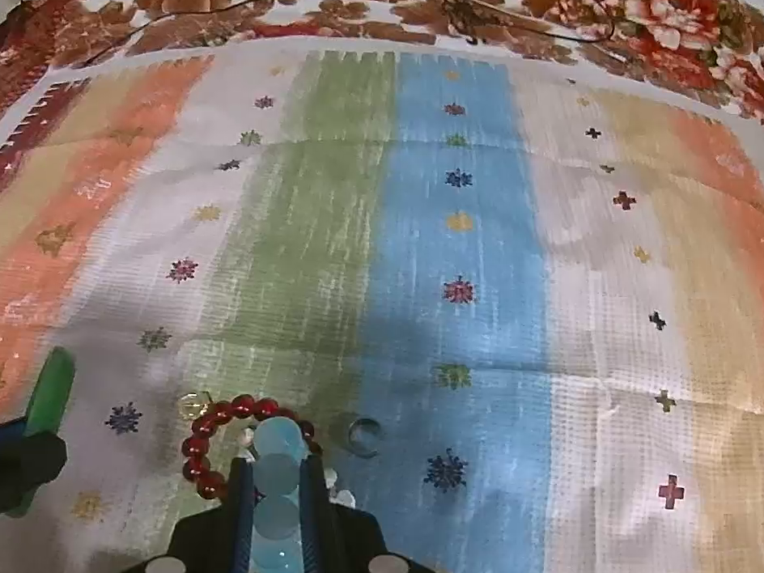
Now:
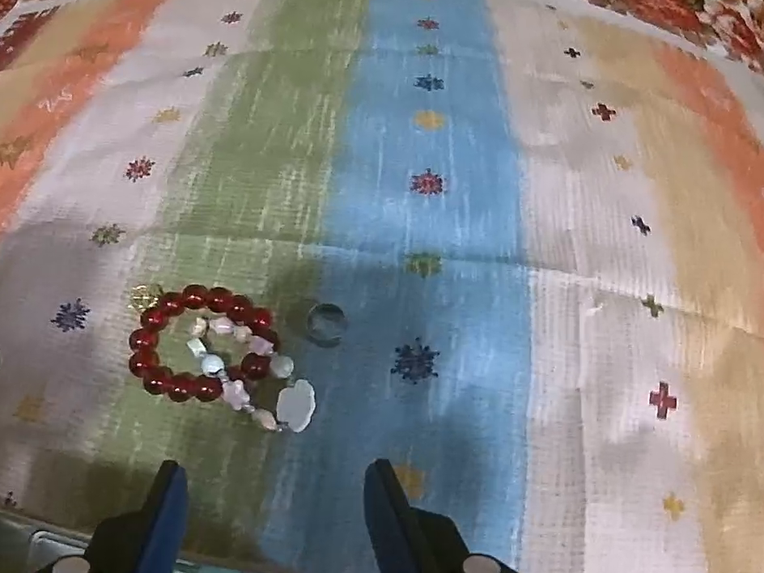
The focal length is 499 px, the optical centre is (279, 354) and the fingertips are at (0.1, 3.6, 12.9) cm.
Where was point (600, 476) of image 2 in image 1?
[609, 568]
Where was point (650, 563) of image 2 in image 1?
out of view
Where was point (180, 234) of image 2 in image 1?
[226, 342]
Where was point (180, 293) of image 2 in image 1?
[229, 403]
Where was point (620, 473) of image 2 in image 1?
[628, 565]
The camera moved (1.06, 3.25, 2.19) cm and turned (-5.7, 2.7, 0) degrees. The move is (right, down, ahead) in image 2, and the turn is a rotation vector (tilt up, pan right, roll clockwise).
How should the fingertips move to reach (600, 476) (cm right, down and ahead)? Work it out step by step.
Same point in image 1: (609, 568)
Lens distortion: too large to triangulate
Estimated depth ≈ 19.2 cm
Right of the camera ≈ 15.0 cm
Down from the camera ≈ 5.7 cm
From the fingertips = (right, down, depth) - fingertips = (15.0, 5.7, 19.2) - (0.1, 3.6, 12.9) = (14.9, 2.1, 6.3) cm
Between the fingers? no
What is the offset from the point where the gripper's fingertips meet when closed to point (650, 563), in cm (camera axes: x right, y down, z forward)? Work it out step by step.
Same point in image 1: out of view, so can't triangulate
Estimated depth ≈ 16.7 cm
Right of the camera ≈ 17.2 cm
Down from the camera ≈ 9.7 cm
From the fingertips = (right, down, depth) - fingertips = (17.2, 9.7, 16.7) - (0.1, 3.6, 12.9) = (17.1, 6.1, 3.8) cm
Between the fingers? no
